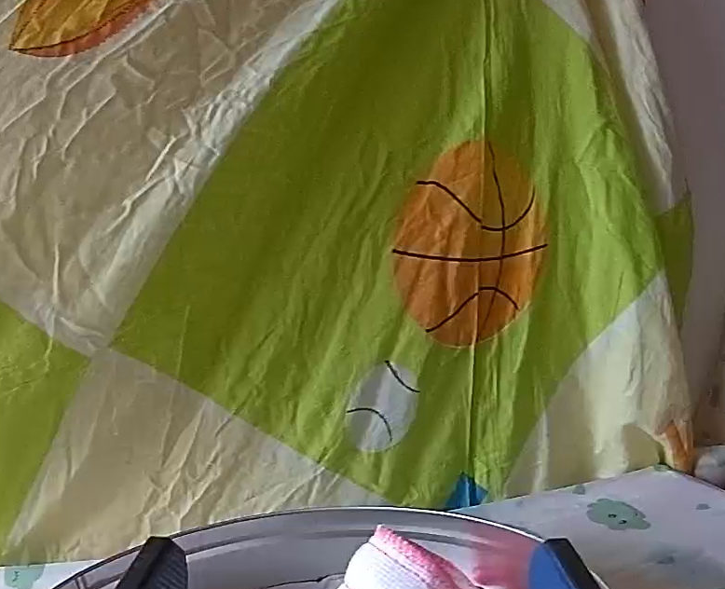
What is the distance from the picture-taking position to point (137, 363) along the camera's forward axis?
40.4 centimetres

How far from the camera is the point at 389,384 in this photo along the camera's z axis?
444 millimetres

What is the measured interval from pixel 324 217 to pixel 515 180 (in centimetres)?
16.2

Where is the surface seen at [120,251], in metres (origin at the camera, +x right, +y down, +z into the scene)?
(-0.171, -0.036, 0.385)

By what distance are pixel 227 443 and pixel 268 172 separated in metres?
0.21

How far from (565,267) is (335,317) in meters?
0.20

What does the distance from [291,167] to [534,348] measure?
245 mm

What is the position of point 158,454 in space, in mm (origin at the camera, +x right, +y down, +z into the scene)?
(-160, 121, 417)

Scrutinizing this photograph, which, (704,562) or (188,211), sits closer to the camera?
(704,562)

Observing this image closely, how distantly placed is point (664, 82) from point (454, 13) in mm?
207

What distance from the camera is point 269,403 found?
0.43m

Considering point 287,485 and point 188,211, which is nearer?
point 188,211

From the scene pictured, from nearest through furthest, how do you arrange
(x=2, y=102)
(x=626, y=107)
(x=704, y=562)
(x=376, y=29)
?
(x=704, y=562) < (x=2, y=102) < (x=376, y=29) < (x=626, y=107)

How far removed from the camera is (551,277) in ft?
1.53

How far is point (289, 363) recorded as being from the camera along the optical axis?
43.7 centimetres

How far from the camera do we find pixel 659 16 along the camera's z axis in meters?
0.51

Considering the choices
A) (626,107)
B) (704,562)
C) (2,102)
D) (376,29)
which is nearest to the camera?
(704,562)

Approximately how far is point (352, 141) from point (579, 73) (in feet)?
0.70

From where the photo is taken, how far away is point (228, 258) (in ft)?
1.37

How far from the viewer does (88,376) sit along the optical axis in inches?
15.38

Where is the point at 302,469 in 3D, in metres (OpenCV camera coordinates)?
(-0.048, 0.137, 0.436)

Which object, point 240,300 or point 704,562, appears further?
point 240,300

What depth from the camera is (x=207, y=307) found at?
419 millimetres
